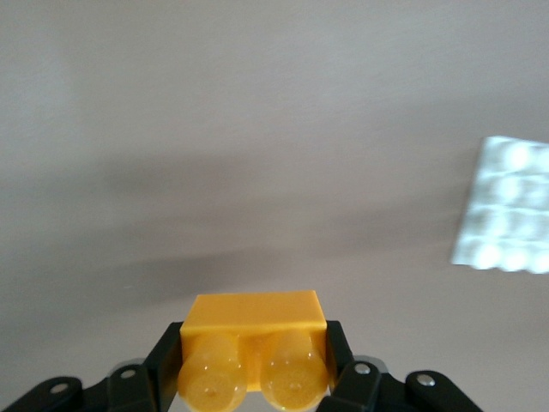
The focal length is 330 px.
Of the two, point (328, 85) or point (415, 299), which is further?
point (415, 299)

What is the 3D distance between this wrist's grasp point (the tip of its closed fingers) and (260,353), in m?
0.025

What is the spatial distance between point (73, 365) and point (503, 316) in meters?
0.446

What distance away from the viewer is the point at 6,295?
0.937 feet

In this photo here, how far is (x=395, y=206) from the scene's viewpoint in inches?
12.30

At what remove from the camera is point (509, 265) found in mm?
340

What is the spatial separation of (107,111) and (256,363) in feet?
0.731

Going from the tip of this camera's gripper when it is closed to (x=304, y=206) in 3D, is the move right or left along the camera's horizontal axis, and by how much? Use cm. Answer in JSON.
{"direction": "right", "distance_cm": 3.5}

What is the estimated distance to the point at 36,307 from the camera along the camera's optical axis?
0.959 feet

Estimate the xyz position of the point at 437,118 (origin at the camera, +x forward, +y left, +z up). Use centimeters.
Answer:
(29.6, -14.4, 8.1)

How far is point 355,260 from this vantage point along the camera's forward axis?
322 millimetres

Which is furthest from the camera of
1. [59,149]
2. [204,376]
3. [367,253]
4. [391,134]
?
[367,253]

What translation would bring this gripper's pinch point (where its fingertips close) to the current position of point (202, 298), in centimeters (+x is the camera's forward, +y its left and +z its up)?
(0.5, 2.8, 1.7)

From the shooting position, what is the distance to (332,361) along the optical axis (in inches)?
5.10

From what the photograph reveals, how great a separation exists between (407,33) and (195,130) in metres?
0.193

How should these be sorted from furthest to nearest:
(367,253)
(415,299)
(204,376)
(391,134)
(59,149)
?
(415,299)
(367,253)
(391,134)
(59,149)
(204,376)

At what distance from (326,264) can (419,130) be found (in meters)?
0.149

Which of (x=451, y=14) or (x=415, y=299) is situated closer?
(x=451, y=14)

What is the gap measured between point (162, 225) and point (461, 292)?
309mm

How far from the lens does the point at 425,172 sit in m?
0.307

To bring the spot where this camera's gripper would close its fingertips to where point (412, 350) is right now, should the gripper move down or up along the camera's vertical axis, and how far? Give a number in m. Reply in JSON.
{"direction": "down", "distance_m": 0.091}

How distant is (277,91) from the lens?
0.892ft

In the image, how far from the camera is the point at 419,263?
332mm

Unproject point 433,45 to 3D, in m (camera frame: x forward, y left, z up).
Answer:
(0.279, -0.132, 0.139)

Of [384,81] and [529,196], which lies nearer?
[384,81]

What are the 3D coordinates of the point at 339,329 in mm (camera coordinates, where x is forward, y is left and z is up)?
(145, -27, -52)

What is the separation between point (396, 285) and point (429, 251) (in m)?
0.047
